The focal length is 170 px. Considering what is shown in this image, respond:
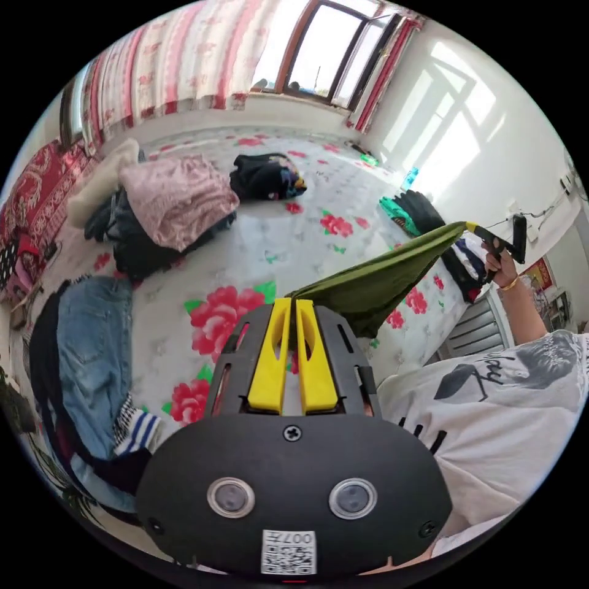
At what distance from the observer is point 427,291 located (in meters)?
0.591

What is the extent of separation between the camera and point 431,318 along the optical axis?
0.528 m

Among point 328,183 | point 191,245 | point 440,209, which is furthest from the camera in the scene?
point 440,209

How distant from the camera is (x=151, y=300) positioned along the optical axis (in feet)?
1.126

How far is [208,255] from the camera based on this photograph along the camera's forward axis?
0.434 metres

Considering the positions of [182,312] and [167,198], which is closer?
[167,198]

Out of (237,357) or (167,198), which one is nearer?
(237,357)

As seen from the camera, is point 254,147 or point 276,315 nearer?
point 276,315

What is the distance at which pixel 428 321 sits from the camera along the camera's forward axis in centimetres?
51.9

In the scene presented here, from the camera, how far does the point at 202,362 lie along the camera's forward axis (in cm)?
31.9

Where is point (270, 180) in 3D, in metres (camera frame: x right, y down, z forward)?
(-0.096, -0.420, 0.526)

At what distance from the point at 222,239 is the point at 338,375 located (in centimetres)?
51.0

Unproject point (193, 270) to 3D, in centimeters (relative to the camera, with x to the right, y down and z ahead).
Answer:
(-27.4, -7.6, 40.6)

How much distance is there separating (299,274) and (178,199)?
34.5 centimetres

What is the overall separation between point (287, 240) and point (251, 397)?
0.508 meters

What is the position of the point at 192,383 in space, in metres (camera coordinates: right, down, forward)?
(-0.217, 0.175, 0.295)

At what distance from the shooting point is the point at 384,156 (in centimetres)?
127.8

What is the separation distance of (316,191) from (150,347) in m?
0.849

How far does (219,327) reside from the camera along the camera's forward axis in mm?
359

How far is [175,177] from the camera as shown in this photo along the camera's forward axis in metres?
0.277

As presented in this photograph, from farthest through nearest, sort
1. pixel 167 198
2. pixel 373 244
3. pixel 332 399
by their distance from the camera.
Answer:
pixel 373 244 → pixel 167 198 → pixel 332 399

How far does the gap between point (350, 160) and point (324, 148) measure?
255mm

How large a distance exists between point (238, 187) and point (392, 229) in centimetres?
70.8
